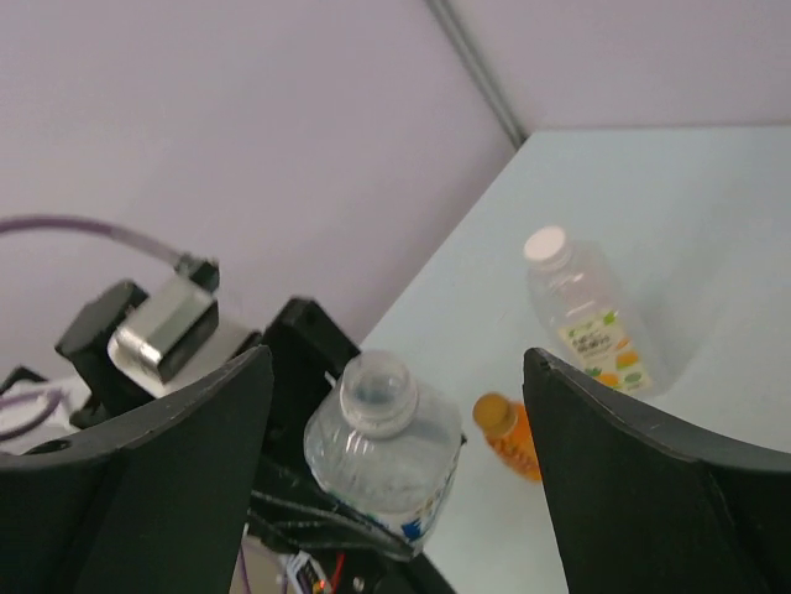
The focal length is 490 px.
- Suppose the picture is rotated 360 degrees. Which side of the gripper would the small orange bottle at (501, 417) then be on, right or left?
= right
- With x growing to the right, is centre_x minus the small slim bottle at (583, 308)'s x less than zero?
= yes
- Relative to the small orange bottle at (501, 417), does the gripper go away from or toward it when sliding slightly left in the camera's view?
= away from
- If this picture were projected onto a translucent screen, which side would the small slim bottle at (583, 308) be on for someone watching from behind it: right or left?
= left
